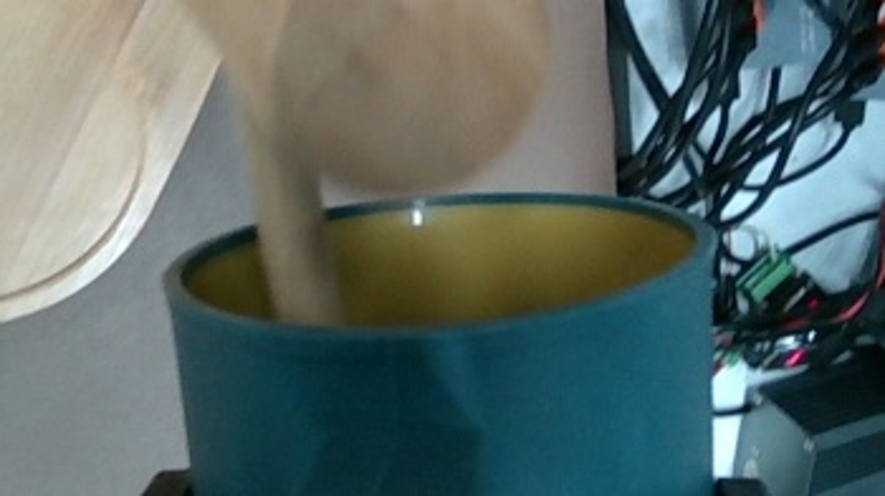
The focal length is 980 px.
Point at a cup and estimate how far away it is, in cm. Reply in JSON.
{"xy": [453, 484], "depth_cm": 10.4}
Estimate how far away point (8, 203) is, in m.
0.337
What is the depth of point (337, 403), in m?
0.112
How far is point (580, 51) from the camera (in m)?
0.430
